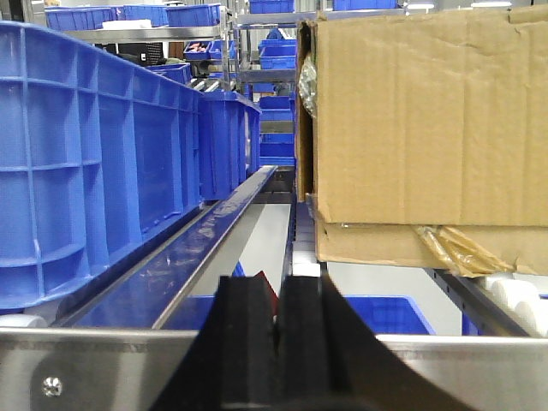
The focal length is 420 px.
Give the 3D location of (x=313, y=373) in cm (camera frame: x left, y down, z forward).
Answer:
(-0.7, 3.3, 7.7)

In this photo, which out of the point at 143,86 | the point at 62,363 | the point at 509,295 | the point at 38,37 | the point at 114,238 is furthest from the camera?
the point at 143,86

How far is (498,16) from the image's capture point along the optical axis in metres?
0.30

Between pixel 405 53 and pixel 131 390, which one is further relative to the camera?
pixel 405 53

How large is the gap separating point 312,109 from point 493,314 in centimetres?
19.8

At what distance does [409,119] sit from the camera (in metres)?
0.32

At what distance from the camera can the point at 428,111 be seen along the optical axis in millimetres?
314

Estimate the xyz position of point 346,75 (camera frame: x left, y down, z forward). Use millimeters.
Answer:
(-55, -89, 322)

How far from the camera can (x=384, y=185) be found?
32.7 cm

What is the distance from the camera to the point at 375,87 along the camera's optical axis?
0.32 meters

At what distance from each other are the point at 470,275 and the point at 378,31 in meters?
0.20

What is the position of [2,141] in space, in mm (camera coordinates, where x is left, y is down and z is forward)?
(151, -28, 237)

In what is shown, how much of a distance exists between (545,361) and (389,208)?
15.5 centimetres

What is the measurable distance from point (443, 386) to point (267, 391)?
0.16 metres

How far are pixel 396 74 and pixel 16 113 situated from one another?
251mm

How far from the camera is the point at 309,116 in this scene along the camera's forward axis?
348 millimetres

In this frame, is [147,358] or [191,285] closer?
[147,358]

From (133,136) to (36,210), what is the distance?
12.2 cm

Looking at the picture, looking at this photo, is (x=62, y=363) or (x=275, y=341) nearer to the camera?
(x=275, y=341)

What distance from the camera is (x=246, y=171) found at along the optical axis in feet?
2.73

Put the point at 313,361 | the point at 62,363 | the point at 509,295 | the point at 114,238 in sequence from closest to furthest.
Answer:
1. the point at 313,361
2. the point at 62,363
3. the point at 509,295
4. the point at 114,238

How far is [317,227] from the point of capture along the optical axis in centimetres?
35.4

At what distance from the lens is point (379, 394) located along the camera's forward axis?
67 mm
